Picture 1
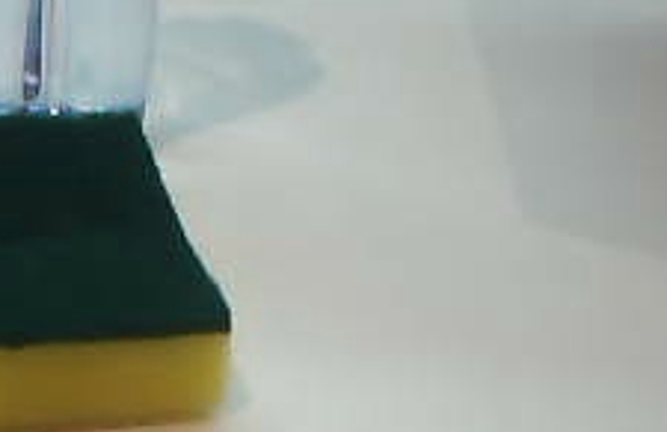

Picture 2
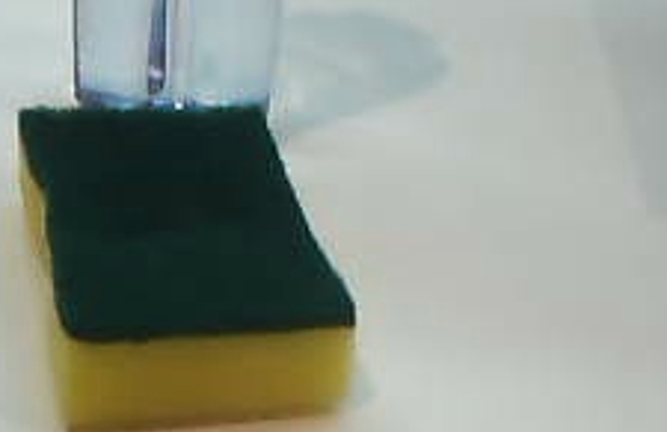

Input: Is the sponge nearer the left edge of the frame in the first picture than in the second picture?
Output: yes
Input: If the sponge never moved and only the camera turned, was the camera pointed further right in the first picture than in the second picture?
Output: yes
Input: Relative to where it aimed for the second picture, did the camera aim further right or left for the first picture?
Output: right
